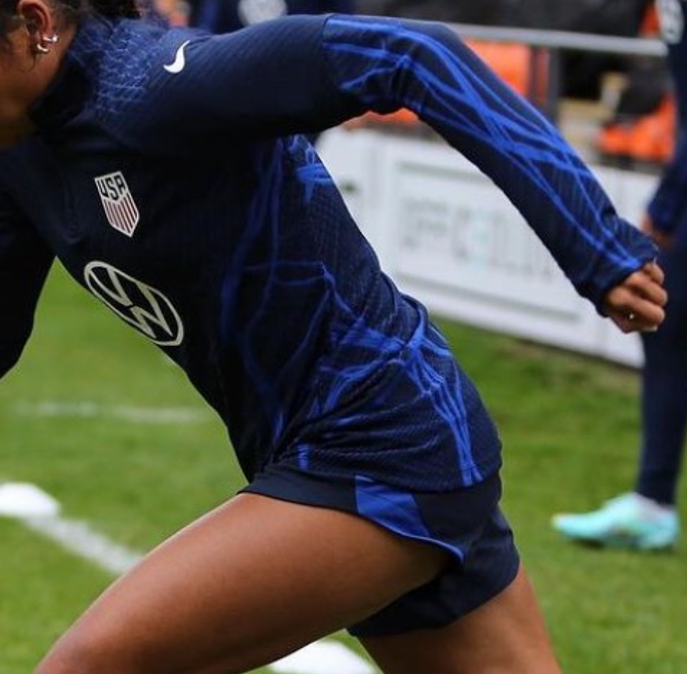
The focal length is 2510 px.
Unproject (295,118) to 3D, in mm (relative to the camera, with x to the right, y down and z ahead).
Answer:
(-60, -273, 3157)

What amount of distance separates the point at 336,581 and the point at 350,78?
26.0 inches

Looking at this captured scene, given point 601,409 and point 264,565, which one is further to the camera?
point 601,409

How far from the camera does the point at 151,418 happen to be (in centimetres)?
994

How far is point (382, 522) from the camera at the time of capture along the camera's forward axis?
3.30 metres

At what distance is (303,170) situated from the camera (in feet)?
11.3

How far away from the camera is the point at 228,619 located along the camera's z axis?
3.29 meters

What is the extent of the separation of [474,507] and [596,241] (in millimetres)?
471

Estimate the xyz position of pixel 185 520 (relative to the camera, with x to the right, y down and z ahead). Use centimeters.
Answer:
(-50, 58, 788)

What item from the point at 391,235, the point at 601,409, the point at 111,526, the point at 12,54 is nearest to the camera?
the point at 12,54

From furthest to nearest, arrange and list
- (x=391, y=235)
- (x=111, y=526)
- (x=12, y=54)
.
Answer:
(x=391, y=235) > (x=111, y=526) > (x=12, y=54)

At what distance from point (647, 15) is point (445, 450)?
11867 millimetres

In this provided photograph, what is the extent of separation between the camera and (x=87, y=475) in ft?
28.4

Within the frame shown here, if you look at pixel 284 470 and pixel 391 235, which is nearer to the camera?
pixel 284 470

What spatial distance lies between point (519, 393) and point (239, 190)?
740 centimetres

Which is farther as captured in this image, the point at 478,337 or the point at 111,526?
the point at 478,337

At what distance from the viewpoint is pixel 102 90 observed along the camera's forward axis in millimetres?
3273

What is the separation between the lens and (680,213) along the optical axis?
7427mm

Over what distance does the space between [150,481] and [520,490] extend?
50.3 inches

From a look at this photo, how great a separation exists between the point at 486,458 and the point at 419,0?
12740mm

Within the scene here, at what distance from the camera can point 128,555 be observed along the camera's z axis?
748cm

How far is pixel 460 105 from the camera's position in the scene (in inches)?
124

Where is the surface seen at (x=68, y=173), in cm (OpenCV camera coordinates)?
(-37, -22, 334)
